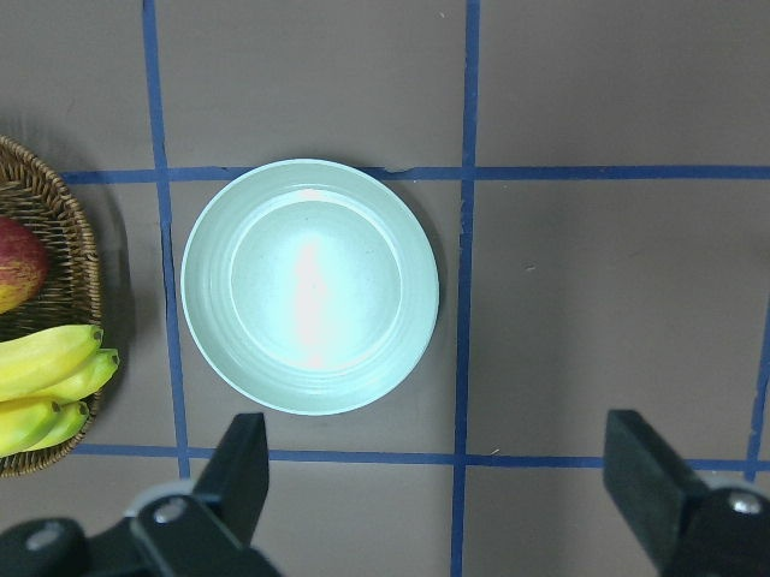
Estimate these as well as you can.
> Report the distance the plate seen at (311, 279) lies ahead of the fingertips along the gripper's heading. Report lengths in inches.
The plate seen at (311, 279) is 11.1 in ahead.
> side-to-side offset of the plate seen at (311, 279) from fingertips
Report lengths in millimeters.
Approximately 83 mm left.
